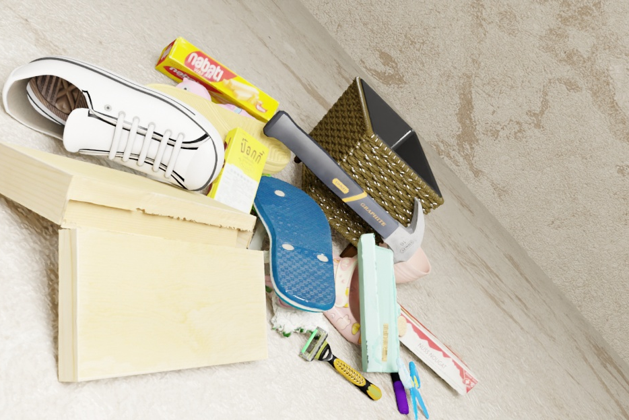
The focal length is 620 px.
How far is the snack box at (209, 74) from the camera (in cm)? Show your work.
Edges: (163, 49), (271, 118)
Actual span across the line of sight: about 21.6 cm
Apparent span = sqrt((271 - 163)^2 + (118 - 49)^2) = 128 px
Depth = focal length * actual span / apparent span = 620 * 21.6 / 128 = 104.6 cm
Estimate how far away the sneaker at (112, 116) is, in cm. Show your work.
Edges: (7, 78), (223, 163)
Actual span across the line of sight: about 24.9 cm
Apparent span = sqrt((223 - 7)^2 + (163 - 78)^2) = 232 px
Depth = focal length * actual span / apparent span = 620 * 24.9 / 232 = 66.5 cm
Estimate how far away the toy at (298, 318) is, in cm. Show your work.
Edges: (265, 284), (329, 329)
Actual span across the line of sight: about 10.2 cm
Apparent span = sqrt((329 - 265)^2 + (329 - 284)^2) = 78 px
Depth = focal length * actual span / apparent span = 620 * 10.2 / 78 = 81.1 cm
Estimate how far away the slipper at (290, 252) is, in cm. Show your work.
Edges: (282, 180), (313, 311)
Actual span across the line of sight: about 18.5 cm
Apparent span = sqrt((313 - 282)^2 + (311 - 180)^2) = 135 px
Depth = focal length * actual span / apparent span = 620 * 18.5 / 135 = 85.0 cm
